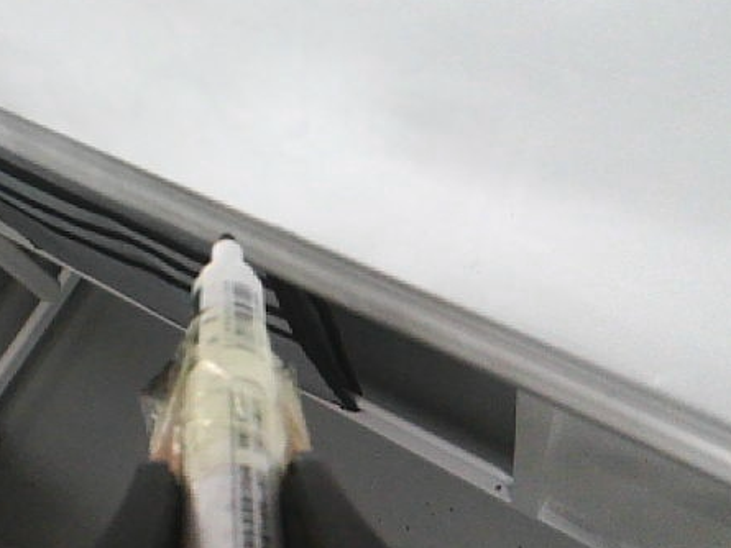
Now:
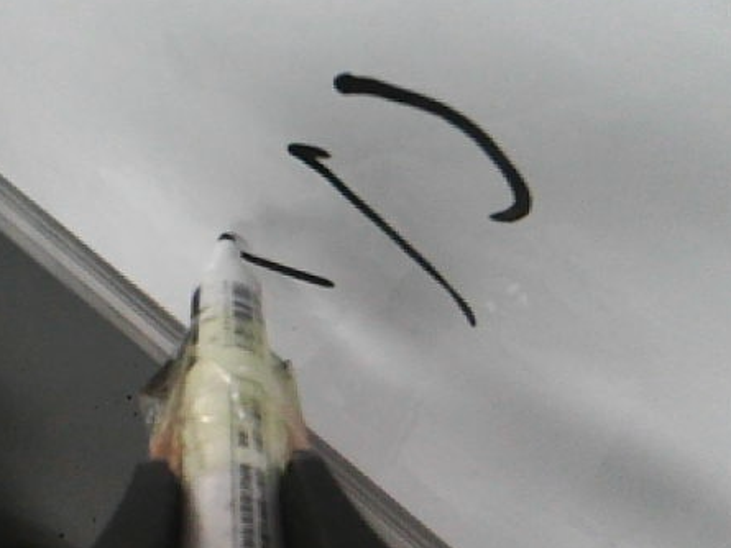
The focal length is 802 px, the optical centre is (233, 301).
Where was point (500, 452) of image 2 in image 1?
[416, 180]
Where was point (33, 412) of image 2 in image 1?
hidden
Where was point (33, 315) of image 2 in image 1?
[114, 435]
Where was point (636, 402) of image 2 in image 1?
[469, 92]
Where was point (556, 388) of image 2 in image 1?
[428, 108]
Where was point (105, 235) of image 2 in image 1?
[150, 152]
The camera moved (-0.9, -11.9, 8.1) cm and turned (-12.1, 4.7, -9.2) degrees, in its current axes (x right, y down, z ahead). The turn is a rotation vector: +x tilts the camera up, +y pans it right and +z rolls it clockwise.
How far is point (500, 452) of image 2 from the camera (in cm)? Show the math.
Match in image 1: (416, 180)
Lens distortion: small
Without the rotation = (416, 180) rotated by (12.1, -4.7, 9.2) degrees = (387, 30)
Disparity in y = 30 - 452 = -422 px
Pixels from centre = 30 - 301 = -271 px
Depth = (focal length * move down - pixels from centre * move ahead) / disparity = (802 * (-11.9) - (-271) * 8.1) / (-422) = (-9543.8 - (-2195.1)) / (-422) = -7348.7 / (-422) = 17.4 cm
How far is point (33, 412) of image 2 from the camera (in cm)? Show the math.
Match in image 1: hidden, so can't triangulate
Depth: about 113.9 cm
